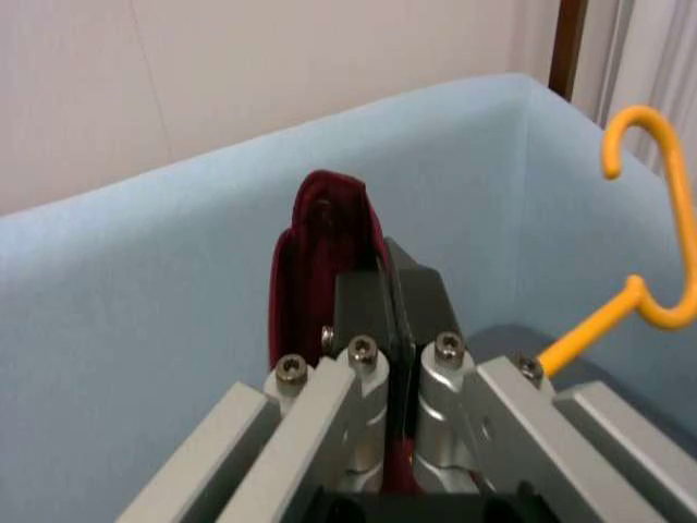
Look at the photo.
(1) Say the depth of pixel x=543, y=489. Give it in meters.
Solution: Its depth is about 0.063 meters.
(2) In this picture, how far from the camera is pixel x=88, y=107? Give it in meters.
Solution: Roughly 0.463 meters from the viewpoint.
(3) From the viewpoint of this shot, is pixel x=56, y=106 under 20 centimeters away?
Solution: No
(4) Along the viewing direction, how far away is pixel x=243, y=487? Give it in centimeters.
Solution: That's 6.0 centimeters.
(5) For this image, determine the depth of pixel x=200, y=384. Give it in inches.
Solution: The depth is 20.2 inches.
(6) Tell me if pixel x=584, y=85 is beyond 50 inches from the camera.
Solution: No
